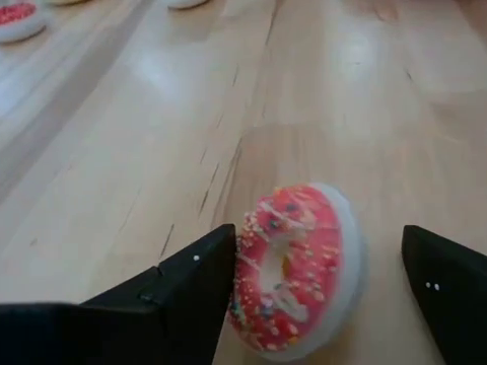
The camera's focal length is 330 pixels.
Suppose you drive the end effector forward by 500 millimeters. Would you still come up short of the small red-iced donut seen at (12, 21)?

no

Is the small red-iced donut seen at (12, 21) left or right of the gripper, and by how much?

left: 249 millimeters

How big a vertical shift, in the gripper's own frame, aims the gripper at the small red-iced donut seen at (12, 21)?

up: 92 millimeters

